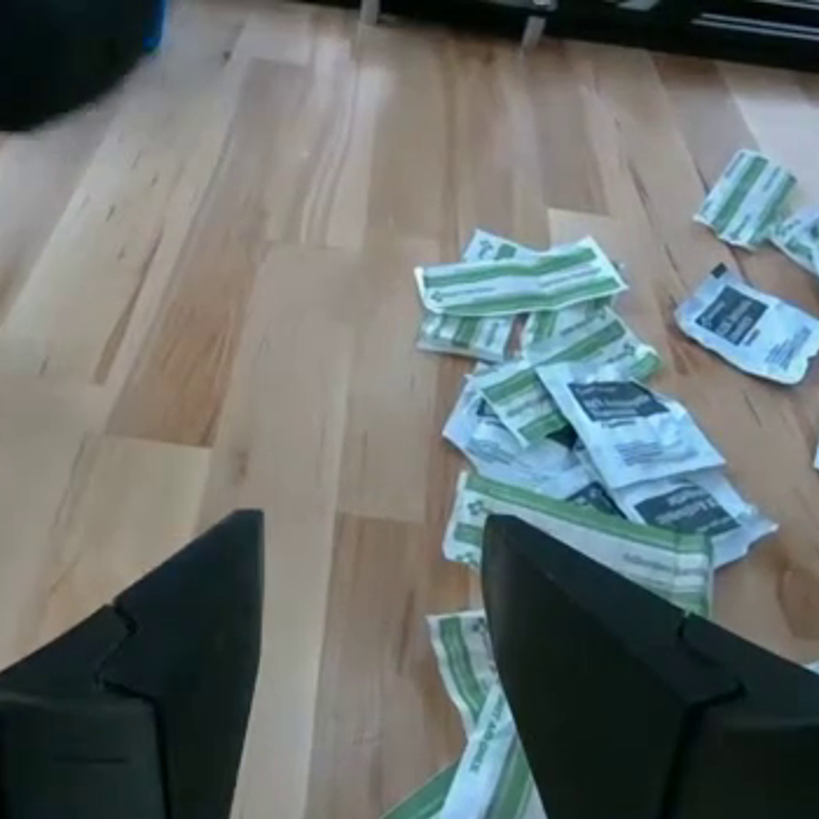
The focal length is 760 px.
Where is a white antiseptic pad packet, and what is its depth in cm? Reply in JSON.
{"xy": [756, 328], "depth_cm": 32.4}
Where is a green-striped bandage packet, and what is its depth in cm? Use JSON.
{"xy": [745, 202], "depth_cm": 38.9}
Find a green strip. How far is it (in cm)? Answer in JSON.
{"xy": [422, 808], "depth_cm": 19.3}
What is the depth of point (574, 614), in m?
0.078
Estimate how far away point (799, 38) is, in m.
0.490
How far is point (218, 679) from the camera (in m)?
0.074
